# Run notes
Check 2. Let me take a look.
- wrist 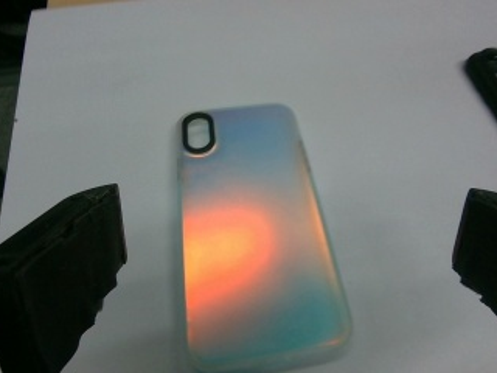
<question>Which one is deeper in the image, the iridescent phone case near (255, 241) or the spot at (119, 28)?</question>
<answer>The spot at (119, 28) is more distant.</answer>
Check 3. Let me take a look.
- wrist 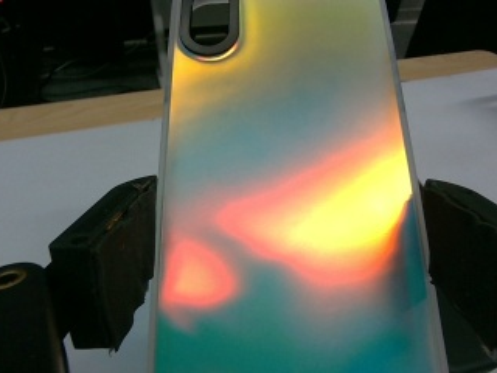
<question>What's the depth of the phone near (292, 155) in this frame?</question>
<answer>Its depth is about 8.6 centimeters.</answer>
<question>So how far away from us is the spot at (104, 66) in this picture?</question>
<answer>Approximately 177.7 centimeters.</answer>
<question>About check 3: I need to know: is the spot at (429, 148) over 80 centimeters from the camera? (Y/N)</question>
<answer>N</answer>
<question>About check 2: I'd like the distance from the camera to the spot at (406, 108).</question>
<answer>Roughly 23.1 centimeters.</answer>
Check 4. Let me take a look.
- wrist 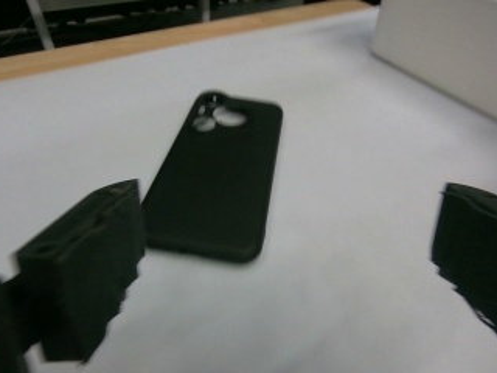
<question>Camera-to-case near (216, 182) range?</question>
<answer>It's about 22.5 centimeters away.</answer>
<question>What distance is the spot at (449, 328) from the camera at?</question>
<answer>The spot at (449, 328) sits about 17.3 centimeters away.</answer>
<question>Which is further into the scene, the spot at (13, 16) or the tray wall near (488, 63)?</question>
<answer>The spot at (13, 16) is further.</answer>
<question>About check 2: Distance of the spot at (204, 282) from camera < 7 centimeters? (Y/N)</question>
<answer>N</answer>
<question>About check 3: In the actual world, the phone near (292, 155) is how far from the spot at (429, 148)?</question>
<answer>About 29.9 centimeters, straight-line.</answer>
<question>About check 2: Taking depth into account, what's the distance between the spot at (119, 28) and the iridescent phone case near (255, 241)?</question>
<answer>My estimate is 21.2 centimeters.</answer>
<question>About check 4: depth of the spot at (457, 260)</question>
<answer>That's 8.3 centimeters.</answer>
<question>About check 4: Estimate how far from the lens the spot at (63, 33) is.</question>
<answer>Somewhere near 179.6 centimeters.</answer>
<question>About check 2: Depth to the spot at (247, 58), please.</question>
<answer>25.6 centimeters.</answer>
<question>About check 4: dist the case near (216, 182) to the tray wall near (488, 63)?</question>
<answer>About 28.0 centimeters apart.</answer>
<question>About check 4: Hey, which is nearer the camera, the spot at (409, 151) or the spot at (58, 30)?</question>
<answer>Pretty sure it's the spot at (409, 151).</answer>
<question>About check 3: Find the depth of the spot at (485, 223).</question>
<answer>Looks like 6.9 centimeters.</answer>
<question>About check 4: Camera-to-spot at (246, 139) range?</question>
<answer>About 25.8 centimeters.</answer>
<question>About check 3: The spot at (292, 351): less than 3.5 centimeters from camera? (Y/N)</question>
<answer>N</answer>
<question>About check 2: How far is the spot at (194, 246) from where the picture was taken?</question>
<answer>About 17.0 centimeters.</answer>
